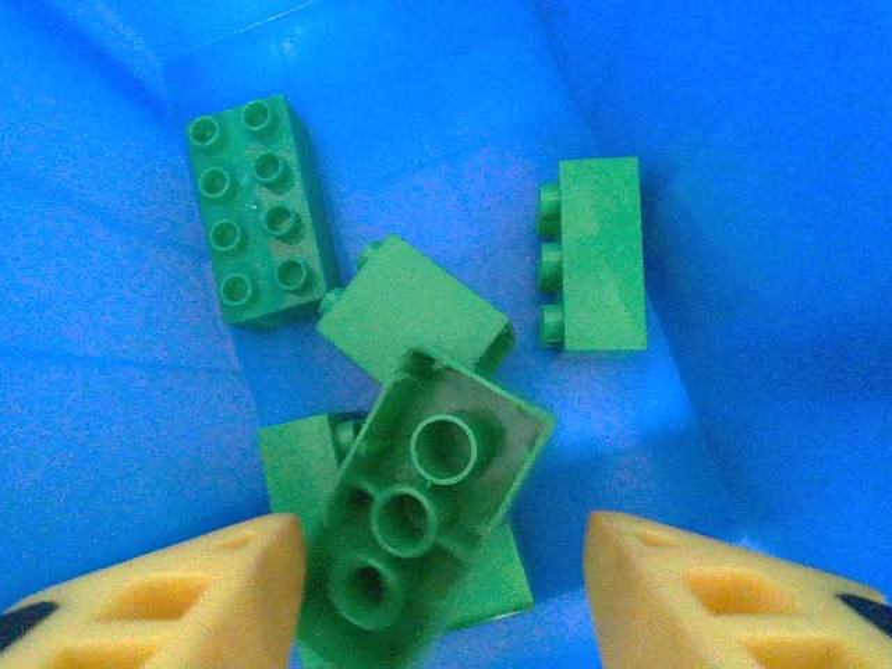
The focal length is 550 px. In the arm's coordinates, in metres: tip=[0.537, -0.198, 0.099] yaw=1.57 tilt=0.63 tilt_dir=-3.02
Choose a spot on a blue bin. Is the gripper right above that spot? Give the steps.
Blue bin: at (744, 432)
Going straight down, the gripper lands at: (447, 532)
Gap right in the image ≈ 0.069 m
Gap up in the image ≈ 0.017 m
Image right, in the arm's axes = (cos(yaw), sin(yaw)) = (cos(1.57), sin(1.57)) = (0.001, 1.000)
Image up, in the arm's axes = (-sin(yaw), cos(yaw)) = (-1.000, 0.001)
Move = gap right * image right + gap up * image up = 0.069 * (0.001, 1.000) + 0.017 * (-1.000, 0.001) = (-0.017, 0.069) m
Goal = tip + move = (0.537, -0.198) + (-0.017, 0.069) = (0.520, -0.129) m
Distance to move = sqrt((-0.017)^2 + 0.069^2) = 0.071 m
Lined up (within 0.02 m)? 0.071 >= 0.02, so no
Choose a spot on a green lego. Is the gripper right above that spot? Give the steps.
Green lego: at (590, 209)
Going straight down, the gripper lands at: (447, 532)
Gap right in the image ≈ 0.034 m
Gap up in the image ≈ 0.071 m
Image right, in the arm's axes = (cos(yaw), sin(yaw)) = (cos(1.57), sin(1.57)) = (0.001, 1.000)
Image up, in the arm's axes = (-sin(yaw), cos(yaw)) = (-1.000, 0.001)
Move = gap right * image right + gap up * image up = 0.034 * (0.001, 1.000) + 0.071 * (-1.000, 0.001) = (-0.071, 0.034) m
Goal = tip + move = (0.537, -0.198) + (-0.071, 0.034) = (0.466, -0.164) m
Distance to move = sqrt((-0.071)^2 + 0.034^2) = 0.079 m
Lined up (within 0.02 m)? 0.079 >= 0.02, so no
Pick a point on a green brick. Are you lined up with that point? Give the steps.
Green brick: at (400, 305)
Going straight down, the gripper lands at: (447, 532)
Gap right in the image ≈ -0.013 m
Gap up in the image ≈ 0.049 m
Image right, in the arm's axes = (cos(yaw), sin(yaw)) = (cos(1.57), sin(1.57)) = (0.001, 1.000)
Image up, in the arm's axes = (-sin(yaw), cos(yaw)) = (-1.000, 0.001)
Move = gap right * image right + gap up * image up = -0.013 * (0.001, 1.000) + 0.049 * (-1.000, 0.001) = (-0.049, -0.013) m
Goal = tip + move = (0.537, -0.198) + (-0.049, -0.013) = (0.488, -0.211) m
Distance to move = sqrt((-0.049)^2 + (-0.013)^2) = 0.051 m
Lined up (within 0.02 m)? 0.051 >= 0.02, so no
